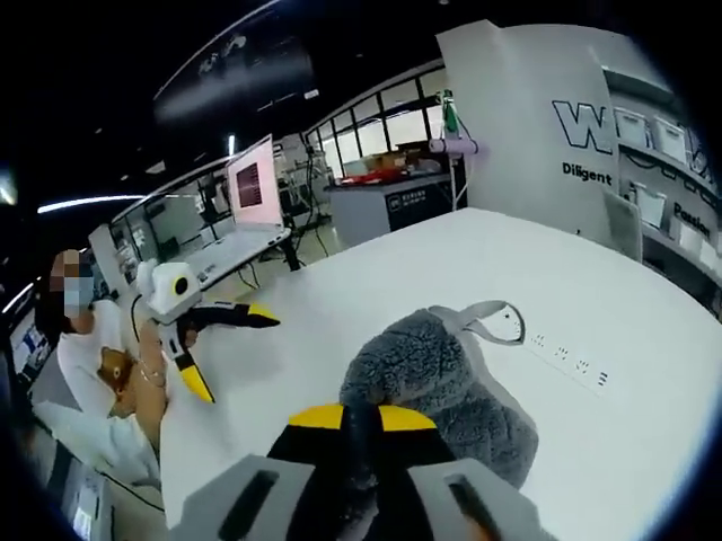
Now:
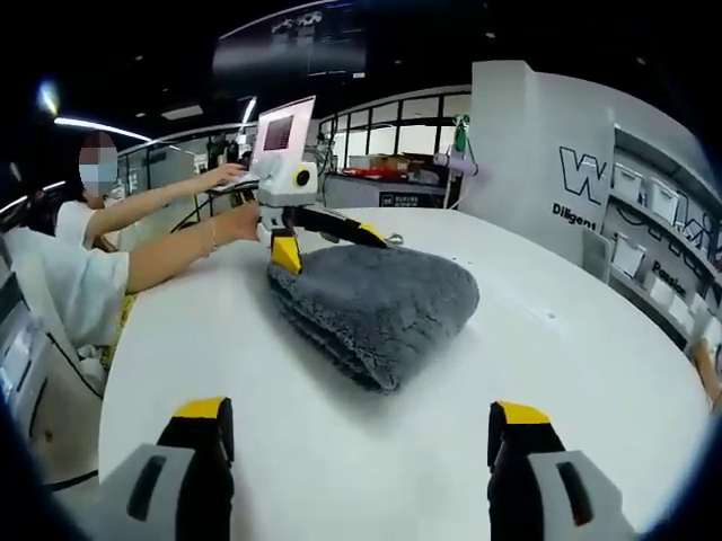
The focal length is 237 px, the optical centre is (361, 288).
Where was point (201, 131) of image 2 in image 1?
[192, 174]
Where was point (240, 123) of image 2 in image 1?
[228, 156]
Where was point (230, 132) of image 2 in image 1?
[219, 168]
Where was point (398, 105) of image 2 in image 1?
[377, 97]
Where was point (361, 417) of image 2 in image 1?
hidden
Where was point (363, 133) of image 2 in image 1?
[351, 134]
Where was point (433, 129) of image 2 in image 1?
[419, 113]
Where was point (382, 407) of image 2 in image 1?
hidden
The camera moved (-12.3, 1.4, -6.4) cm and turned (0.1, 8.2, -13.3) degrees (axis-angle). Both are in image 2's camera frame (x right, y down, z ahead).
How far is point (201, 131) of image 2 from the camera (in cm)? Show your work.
Match in image 1: (192, 174)
Lens distortion: too large to triangulate
Depth by eye ≈ 348.2 cm
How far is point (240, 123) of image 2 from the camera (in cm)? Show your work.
Match in image 1: (228, 156)
Lens distortion: too large to triangulate
Depth by eye ≈ 376.5 cm
